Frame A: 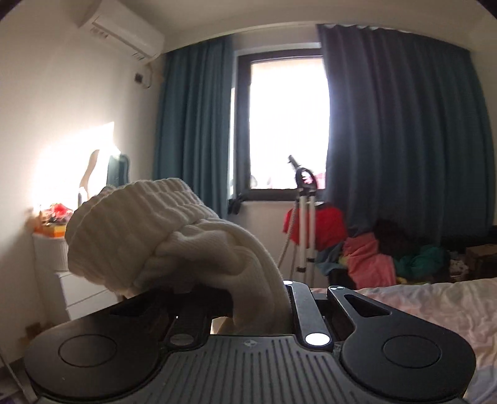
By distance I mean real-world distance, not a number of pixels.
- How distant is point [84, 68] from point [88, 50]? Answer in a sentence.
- The estimated distance from point [84, 68] to point [88, 50] is 0.17 m.
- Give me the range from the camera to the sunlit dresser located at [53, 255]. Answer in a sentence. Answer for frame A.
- The image puts the sunlit dresser located at [53, 255] at a depth of 0.82 m.
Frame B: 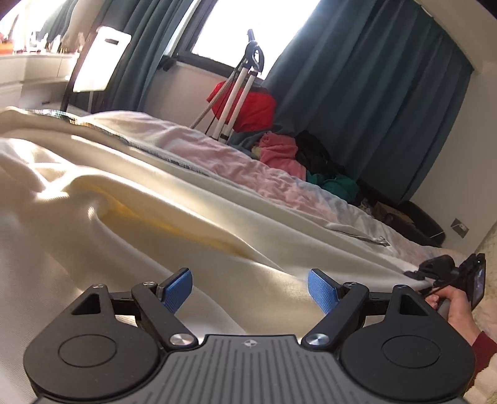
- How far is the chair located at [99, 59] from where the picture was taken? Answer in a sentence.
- The z-distance from the camera to the chair located at [99, 59] is 0.79 m.
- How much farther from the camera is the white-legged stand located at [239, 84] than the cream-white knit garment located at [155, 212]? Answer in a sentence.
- The distance from the camera to the white-legged stand located at [239, 84] exceeds that to the cream-white knit garment located at [155, 212] by 0.77 m.
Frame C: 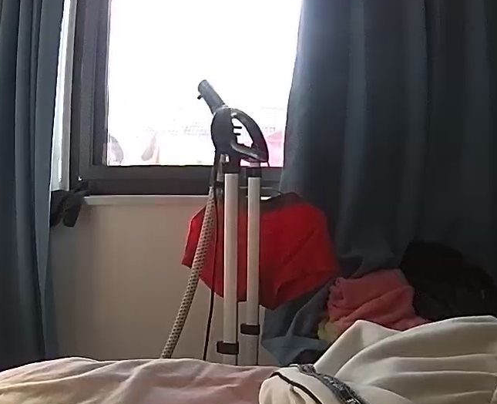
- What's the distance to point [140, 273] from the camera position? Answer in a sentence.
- The distance from the camera to point [140, 273] is 1.87 m.
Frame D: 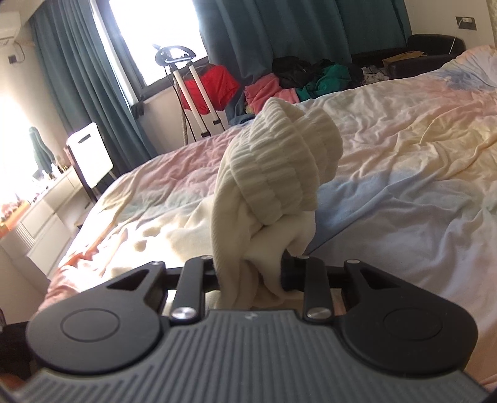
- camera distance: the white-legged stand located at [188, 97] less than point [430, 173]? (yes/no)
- No
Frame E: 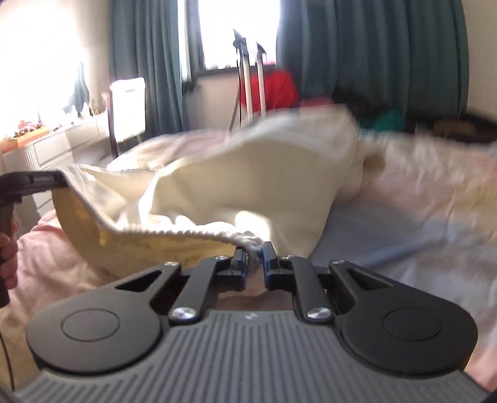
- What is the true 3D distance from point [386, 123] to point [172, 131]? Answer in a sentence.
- Point [386, 123] and point [172, 131] sit about 1.59 m from each other.
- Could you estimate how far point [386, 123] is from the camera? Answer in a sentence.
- The camera sees point [386, 123] at a depth of 1.09 m.
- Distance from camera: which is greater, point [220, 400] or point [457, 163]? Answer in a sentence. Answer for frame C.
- Between point [457, 163] and point [220, 400], the one that lies farther from the camera is point [457, 163].
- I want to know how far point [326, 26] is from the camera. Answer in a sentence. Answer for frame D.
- The z-distance from the camera to point [326, 26] is 1.29 m.
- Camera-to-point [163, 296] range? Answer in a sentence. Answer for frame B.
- Point [163, 296] appears at a camera distance of 0.10 m.
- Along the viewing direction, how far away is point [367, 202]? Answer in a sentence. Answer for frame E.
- Point [367, 202] appears at a camera distance of 0.36 m.
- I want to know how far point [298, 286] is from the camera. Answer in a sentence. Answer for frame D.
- In camera coordinates, point [298, 286] has a depth of 0.10 m.
